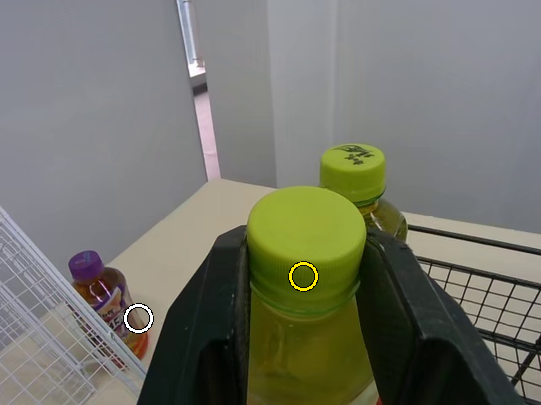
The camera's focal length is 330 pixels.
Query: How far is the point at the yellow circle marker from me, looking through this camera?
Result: Approximately 7.6 cm.
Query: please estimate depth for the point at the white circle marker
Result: Approximately 40.4 cm.
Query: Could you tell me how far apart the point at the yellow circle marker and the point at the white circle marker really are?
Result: Approximately 39.1 cm.
